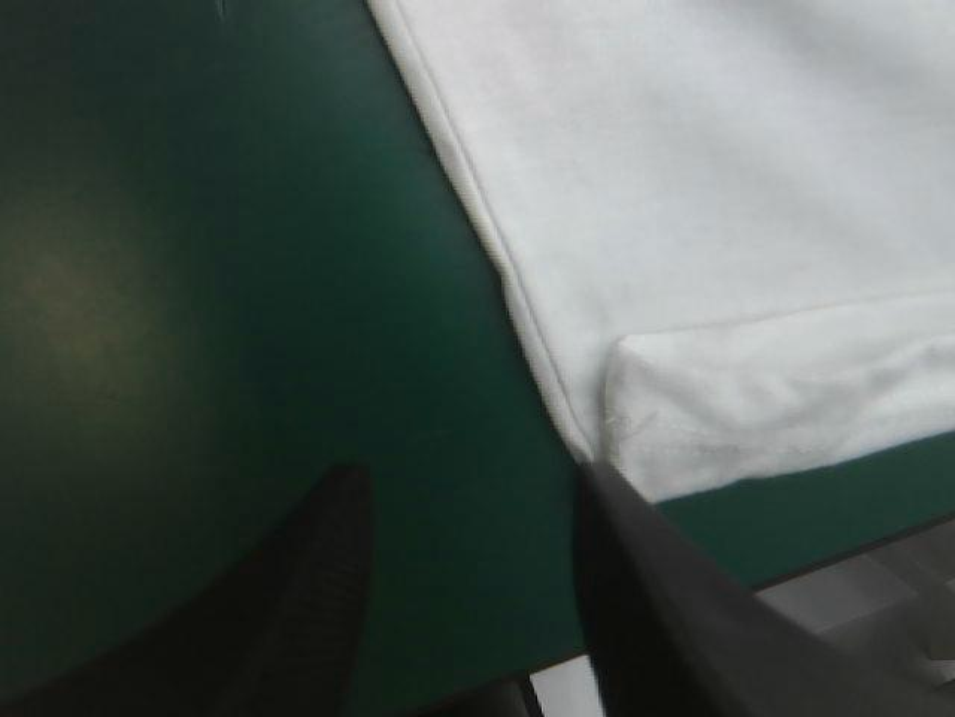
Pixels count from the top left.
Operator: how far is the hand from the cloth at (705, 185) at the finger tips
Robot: 8.9 cm
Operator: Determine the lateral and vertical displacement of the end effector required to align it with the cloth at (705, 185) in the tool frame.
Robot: right 5.0 cm, up 4.2 cm
